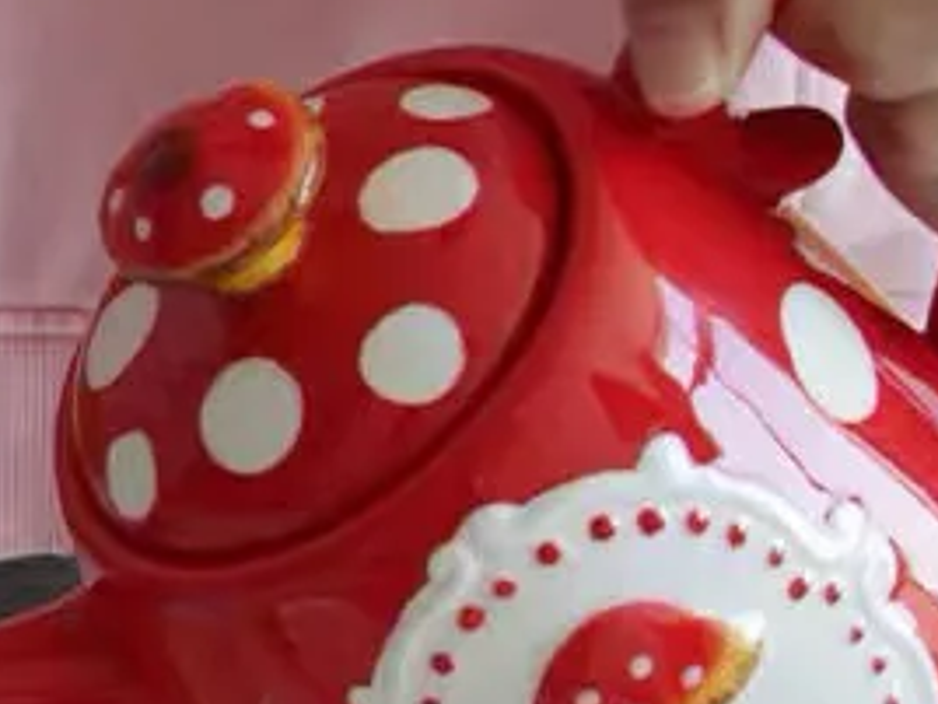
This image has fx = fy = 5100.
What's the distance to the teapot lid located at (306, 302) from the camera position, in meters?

0.643 m

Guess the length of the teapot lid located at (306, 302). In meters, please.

0.080 m

